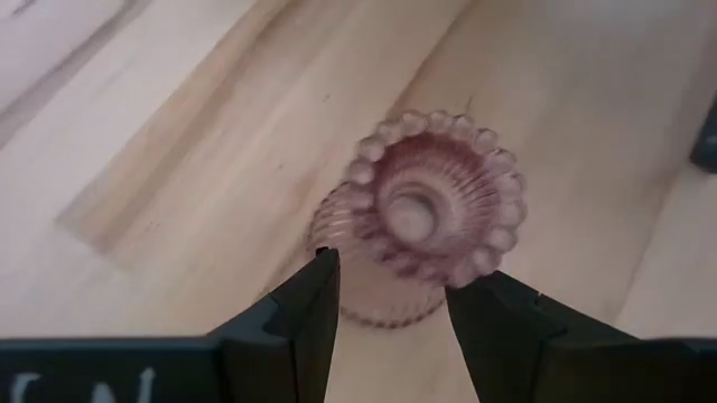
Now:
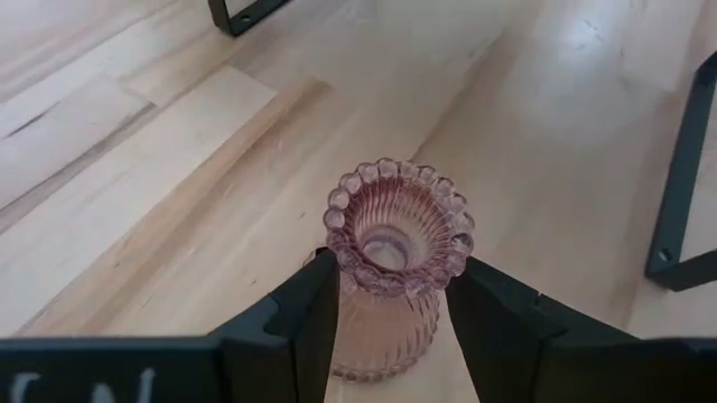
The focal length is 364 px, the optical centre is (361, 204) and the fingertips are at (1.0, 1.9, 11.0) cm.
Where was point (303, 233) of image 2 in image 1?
[320, 127]
